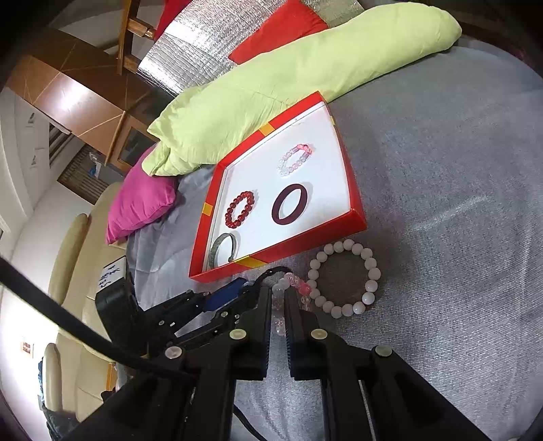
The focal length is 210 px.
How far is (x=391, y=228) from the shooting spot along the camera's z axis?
0.491 feet

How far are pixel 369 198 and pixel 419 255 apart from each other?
7.2 cm

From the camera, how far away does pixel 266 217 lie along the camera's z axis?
263 mm

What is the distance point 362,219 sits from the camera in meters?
0.16

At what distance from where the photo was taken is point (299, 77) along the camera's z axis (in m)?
0.29

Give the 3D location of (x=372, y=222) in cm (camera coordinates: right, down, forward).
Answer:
(8.3, -1.4, 16.5)

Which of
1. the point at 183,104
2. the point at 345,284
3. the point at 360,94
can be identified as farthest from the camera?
the point at 183,104

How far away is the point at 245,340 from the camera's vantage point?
74mm

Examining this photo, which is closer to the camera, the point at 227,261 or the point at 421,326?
the point at 421,326

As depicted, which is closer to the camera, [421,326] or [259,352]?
[259,352]

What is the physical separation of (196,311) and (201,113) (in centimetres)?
40.2

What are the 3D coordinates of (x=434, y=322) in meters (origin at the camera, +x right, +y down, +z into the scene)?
(0.106, 0.055, 0.100)

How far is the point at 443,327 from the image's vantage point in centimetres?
9.4

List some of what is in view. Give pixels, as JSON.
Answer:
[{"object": "milky white bead bracelet", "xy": [343, 277]}]

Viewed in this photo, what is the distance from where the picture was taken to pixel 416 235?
0.437 feet

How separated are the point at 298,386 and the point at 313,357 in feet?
0.36

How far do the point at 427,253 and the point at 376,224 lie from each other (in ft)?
0.17

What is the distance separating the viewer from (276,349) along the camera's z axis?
0.17 m
